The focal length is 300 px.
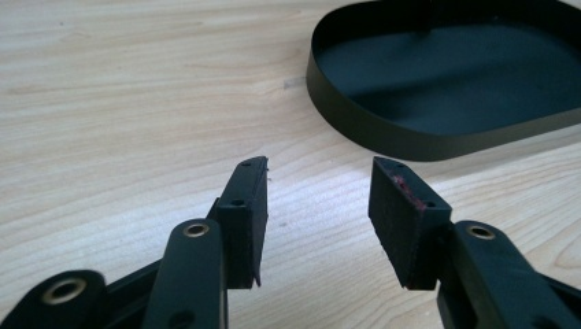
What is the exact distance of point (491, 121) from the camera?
229mm

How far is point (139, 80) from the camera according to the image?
220 millimetres

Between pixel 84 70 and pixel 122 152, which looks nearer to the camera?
pixel 122 152

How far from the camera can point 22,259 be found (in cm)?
14.4

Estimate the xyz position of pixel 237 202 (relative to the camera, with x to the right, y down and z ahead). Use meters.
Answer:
(-0.014, 0.010, 0.077)

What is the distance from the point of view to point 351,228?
0.560 feet

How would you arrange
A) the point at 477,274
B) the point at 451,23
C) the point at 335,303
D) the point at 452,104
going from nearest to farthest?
1. the point at 477,274
2. the point at 335,303
3. the point at 452,104
4. the point at 451,23

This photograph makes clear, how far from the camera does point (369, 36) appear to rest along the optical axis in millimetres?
276

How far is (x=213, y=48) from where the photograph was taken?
9.82 inches

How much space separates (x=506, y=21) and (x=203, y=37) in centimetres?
31.5

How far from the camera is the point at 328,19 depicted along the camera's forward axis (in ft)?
0.791

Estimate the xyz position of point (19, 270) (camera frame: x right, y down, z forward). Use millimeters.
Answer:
(-130, 51, 141)

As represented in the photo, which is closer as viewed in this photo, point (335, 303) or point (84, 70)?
point (335, 303)

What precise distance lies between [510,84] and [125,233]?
1.038 feet

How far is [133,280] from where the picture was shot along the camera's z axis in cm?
6.1

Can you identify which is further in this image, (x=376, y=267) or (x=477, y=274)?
(x=376, y=267)

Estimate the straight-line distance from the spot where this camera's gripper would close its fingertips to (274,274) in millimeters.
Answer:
64

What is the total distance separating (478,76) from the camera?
0.259 m

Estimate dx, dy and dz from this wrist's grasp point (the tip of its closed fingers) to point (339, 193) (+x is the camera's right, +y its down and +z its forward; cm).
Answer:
(2.0, 1.0, 6.9)

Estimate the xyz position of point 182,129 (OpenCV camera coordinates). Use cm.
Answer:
(-7.2, -2.4, 19.9)

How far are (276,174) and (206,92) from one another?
0.286ft

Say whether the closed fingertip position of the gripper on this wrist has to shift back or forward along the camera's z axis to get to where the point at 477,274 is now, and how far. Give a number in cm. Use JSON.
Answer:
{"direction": "back", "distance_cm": 5.8}

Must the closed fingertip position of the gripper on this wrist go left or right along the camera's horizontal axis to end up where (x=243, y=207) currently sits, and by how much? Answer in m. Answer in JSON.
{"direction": "left", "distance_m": 0.021}

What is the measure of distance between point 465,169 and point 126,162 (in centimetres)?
22.1

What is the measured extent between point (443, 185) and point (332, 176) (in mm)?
74

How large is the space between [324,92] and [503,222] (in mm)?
140

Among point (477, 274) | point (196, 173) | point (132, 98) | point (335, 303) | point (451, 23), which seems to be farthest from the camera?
point (451, 23)
